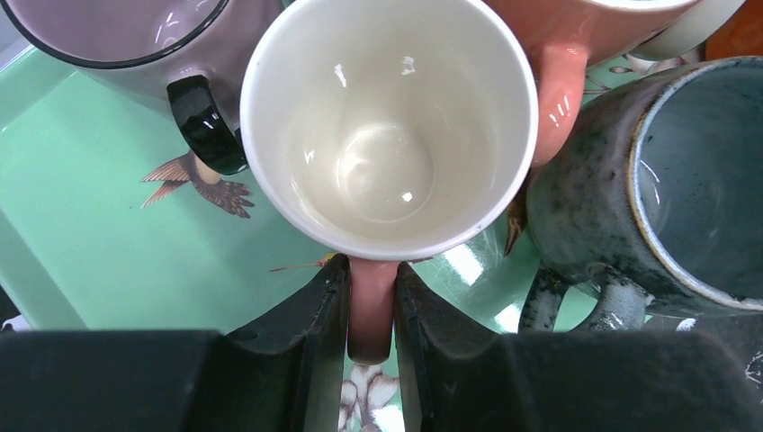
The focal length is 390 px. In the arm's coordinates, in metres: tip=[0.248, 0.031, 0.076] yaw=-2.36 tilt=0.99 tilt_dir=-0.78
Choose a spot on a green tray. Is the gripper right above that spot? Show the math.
Green tray: at (115, 263)
Where the gripper would land: (368, 266)
Gap right in the picture ≈ -0.139 m
Gap up in the picture ≈ 0.001 m
Picture right, in the arm's axes = (cos(yaw), sin(yaw)) = (cos(-2.36), sin(-2.36)) = (-0.710, -0.704)
Picture up, in the arm's axes = (-sin(yaw), cos(yaw)) = (0.704, -0.710)
Move = gap right * picture right + gap up * picture up = -0.139 * (-0.710, -0.704) + 0.001 * (0.704, -0.710) = (0.099, 0.097) m
New position = tip + move = (0.248, 0.031) + (0.099, 0.097) = (0.347, 0.128) m
Length of the move = sqrt(0.099^2 + 0.097^2) = 0.139 m
Lined up (within 0.02 m)? 0.139 >= 0.02, so no
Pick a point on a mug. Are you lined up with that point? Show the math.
Mug: at (671, 218)
Where the gripper would land: (368, 266)
Gap right in the picture ≈ 0.147 m
Gap up in the picture ≈ 0.022 m
Picture right, in the arm's axes = (cos(yaw), sin(yaw)) = (cos(-2.36), sin(-2.36)) = (-0.710, -0.704)
Picture up, in the arm's axes = (-sin(yaw), cos(yaw)) = (0.704, -0.710)
Move = gap right * picture right + gap up * picture up = 0.147 * (-0.710, -0.704) + 0.022 * (0.704, -0.710) = (-0.089, -0.119) m
New position = tip + move = (0.248, 0.031) + (-0.089, -0.119) = (0.159, -0.088) m
Length of the move = sqrt((-0.089)^2 + (-0.119)^2) = 0.149 m
Lined up (within 0.02 m)? 0.149 >= 0.02, so no
